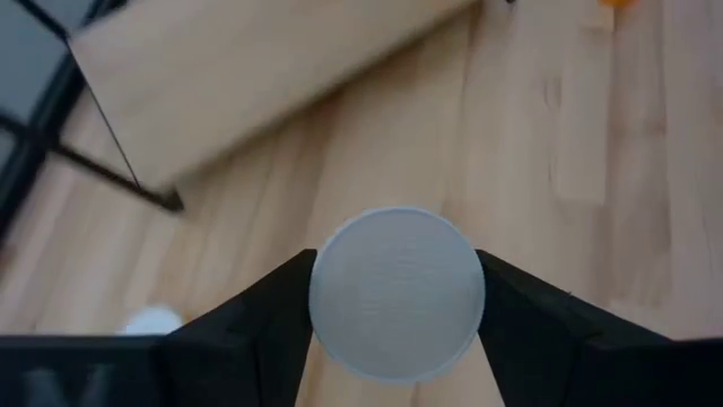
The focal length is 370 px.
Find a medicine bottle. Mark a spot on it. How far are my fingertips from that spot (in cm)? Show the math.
Where the fingertips would meet: pixel (397, 271), depth ≈ 11.0 cm
Medicine bottle: pixel (397, 291), depth ≈ 9.3 cm
Forward = object depth − fingertip depth = 9.3 − 11.0 = -1.7 cm
Right of the fingertips ≈ -0.2 cm
Down from the fingertips ≈ 0.2 cm
Straight-line distance = √(forward² + right² + down²) = √((-1.7)² + (-0.2)² + 0.2²) = 1.7 cm
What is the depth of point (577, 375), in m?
0.06
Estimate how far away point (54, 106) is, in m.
0.36
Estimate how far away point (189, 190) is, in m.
0.34
